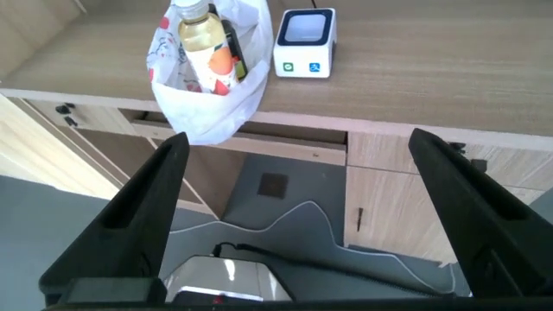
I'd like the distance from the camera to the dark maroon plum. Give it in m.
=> not in view
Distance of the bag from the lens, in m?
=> approx. 0.426 m
